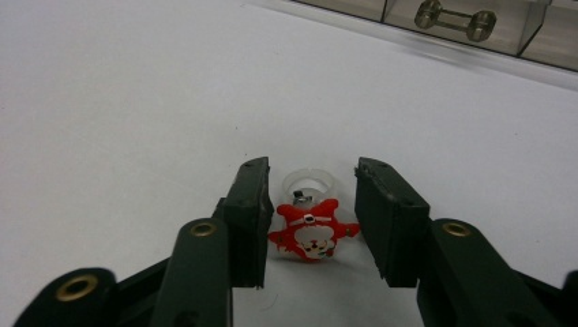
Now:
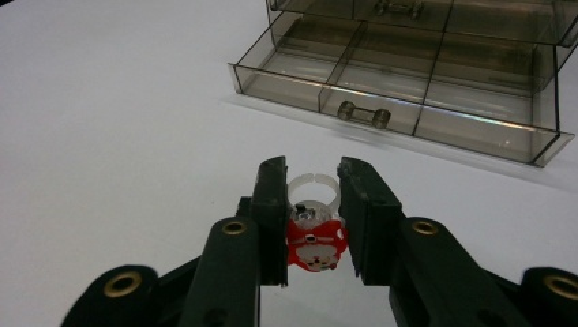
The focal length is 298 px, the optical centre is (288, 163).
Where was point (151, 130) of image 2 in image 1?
[152, 34]
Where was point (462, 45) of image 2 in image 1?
out of view
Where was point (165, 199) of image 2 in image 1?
[170, 120]
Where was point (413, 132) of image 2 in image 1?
[520, 52]
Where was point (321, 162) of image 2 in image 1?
[387, 84]
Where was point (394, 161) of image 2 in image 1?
[492, 88]
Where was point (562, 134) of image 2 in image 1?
out of view
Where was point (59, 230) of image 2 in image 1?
[22, 153]
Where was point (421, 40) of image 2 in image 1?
out of view
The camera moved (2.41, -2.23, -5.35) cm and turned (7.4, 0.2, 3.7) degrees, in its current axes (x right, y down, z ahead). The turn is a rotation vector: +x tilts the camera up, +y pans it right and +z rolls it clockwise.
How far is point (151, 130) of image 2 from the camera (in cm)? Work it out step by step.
Same point in image 1: (152, 34)
Lens distortion: small
Without the rotation = (152, 34) rotated by (-7.4, -0.2, -3.7) degrees = (150, 86)
Parallax in y = 86 - 130 = -44 px
Pixels from centre = 86 - 163 = -77 px
Depth = (focal length × move down - pixels from centre × move ahead) / parallax = (298 × (-2.23) - (-77) × (-5.35)) / (-44) = (-664.54 - 411.95) / (-44) = -1076.49 / (-44) = 24.5 cm
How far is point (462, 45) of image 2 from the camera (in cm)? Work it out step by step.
Same point in image 1: out of view, so can't triangulate
Depth by eye ≈ 26.5 cm
